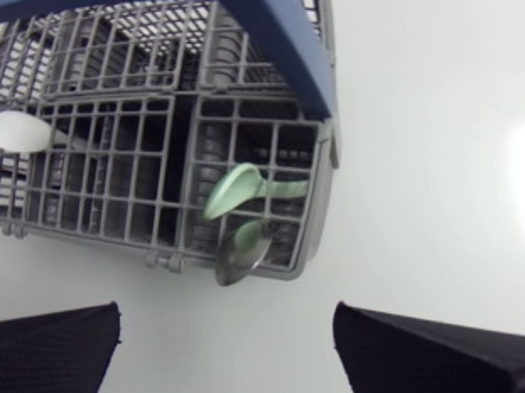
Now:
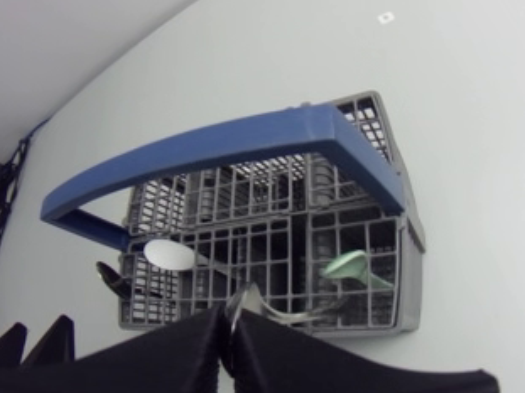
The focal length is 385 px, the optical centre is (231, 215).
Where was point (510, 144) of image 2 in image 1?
[466, 67]
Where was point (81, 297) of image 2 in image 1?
out of view
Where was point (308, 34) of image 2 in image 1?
out of view
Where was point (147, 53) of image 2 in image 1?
out of view
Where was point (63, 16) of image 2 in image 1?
out of view
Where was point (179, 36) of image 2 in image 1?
out of view
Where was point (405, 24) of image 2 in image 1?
out of view
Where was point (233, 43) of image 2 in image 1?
out of view
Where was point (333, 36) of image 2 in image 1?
out of view
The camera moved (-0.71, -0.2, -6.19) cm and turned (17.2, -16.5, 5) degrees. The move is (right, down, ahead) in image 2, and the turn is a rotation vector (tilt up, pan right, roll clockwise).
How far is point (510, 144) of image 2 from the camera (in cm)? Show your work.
Match in image 1: (466, 67)
Lens distortion: too large to triangulate
Depth by eye ≈ 26.3 cm
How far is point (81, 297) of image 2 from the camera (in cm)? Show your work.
Match in image 1: out of view, so can't triangulate
Depth by eye ≈ 52.7 cm
